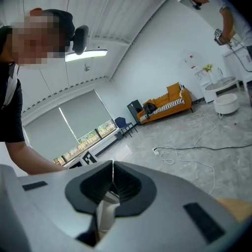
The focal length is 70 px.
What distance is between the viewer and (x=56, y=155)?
196.5 cm

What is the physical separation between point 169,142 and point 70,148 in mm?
3088

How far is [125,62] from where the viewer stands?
2.505m

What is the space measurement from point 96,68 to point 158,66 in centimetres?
225.9

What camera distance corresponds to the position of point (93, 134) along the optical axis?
9.583 ft

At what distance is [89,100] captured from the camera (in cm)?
298.5

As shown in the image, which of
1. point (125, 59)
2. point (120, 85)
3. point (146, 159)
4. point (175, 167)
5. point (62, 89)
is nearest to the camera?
point (175, 167)

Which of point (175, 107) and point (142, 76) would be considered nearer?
point (175, 107)

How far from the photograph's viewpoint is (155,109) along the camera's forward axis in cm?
235.2

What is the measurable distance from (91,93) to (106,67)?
1347 mm

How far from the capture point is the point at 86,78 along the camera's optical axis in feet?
8.492

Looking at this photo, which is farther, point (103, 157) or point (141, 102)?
point (141, 102)

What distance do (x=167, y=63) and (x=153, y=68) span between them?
494mm

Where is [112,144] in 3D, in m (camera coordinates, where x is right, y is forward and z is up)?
(-0.563, 2.953, -0.736)

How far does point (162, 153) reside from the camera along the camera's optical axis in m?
1.078

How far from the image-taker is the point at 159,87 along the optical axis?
232.6 cm

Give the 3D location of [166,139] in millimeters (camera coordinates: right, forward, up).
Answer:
(775, 1349, -245)

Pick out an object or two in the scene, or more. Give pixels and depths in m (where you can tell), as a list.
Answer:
- white cable [196, 142]
- orange sofa [167, 106]: 1.942 m
